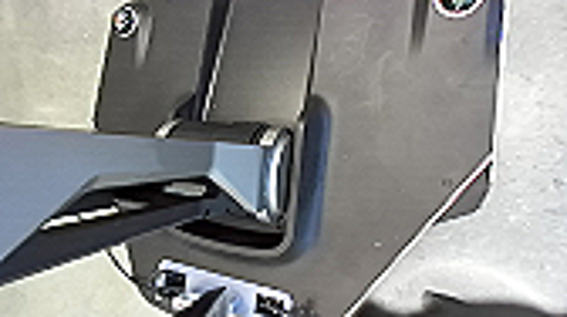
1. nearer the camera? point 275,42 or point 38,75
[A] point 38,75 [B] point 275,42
B
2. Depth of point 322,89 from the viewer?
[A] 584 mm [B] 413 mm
B
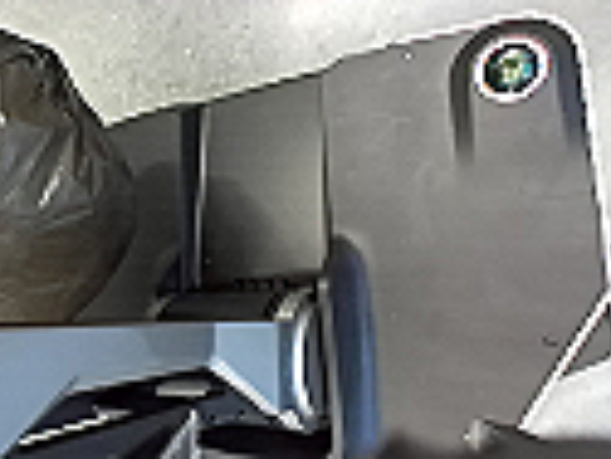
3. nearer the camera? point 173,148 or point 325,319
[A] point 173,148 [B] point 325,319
B
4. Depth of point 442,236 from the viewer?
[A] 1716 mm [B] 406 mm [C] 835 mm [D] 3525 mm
B
